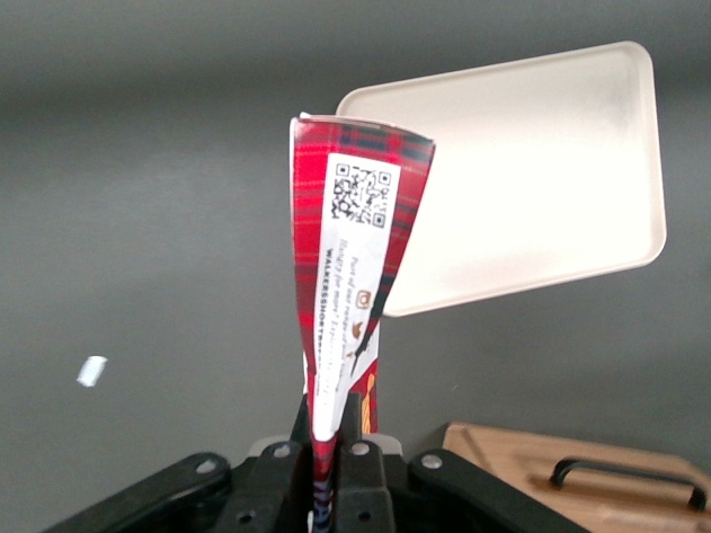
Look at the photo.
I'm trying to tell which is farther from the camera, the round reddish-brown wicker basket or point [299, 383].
I'd need a view that shows the round reddish-brown wicker basket, and this one doesn't.
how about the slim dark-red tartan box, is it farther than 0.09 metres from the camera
Yes
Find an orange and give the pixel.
I'd need a view that shows the orange, and this one doesn't.
